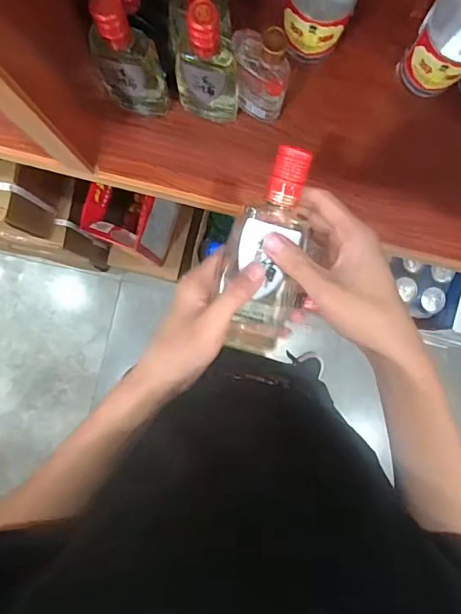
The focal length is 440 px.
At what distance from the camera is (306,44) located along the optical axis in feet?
1.62

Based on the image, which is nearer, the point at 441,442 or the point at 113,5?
the point at 441,442

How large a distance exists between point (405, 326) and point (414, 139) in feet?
1.12

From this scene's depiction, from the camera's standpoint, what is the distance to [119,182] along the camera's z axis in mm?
543

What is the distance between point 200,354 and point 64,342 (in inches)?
54.28

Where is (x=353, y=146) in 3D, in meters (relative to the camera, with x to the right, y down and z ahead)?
(0.155, -0.199, 0.548)

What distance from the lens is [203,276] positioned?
0.36 meters

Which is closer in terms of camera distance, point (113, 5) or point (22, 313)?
point (113, 5)

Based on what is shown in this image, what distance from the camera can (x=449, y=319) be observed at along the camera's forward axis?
2.999 ft

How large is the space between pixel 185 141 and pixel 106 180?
103mm

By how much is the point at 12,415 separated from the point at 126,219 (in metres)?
0.86

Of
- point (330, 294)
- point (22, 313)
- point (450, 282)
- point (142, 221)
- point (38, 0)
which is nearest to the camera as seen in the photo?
point (330, 294)

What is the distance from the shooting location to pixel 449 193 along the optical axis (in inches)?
22.22

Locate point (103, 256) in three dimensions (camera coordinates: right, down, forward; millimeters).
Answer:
(-381, -152, 1414)

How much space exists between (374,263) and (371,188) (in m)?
0.29

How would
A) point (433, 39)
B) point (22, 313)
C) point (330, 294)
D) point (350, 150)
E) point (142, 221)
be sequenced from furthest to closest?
point (22, 313)
point (142, 221)
point (350, 150)
point (433, 39)
point (330, 294)

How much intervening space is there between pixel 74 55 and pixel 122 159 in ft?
0.39

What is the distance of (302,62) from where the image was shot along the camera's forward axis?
532 mm

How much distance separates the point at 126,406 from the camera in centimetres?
35.9

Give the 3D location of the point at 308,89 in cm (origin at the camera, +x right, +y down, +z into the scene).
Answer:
(9.5, -25.6, 53.0)

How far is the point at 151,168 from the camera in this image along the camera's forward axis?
54.5 centimetres

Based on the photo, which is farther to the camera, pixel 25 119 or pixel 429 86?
pixel 429 86

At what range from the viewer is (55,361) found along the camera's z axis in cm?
160.2
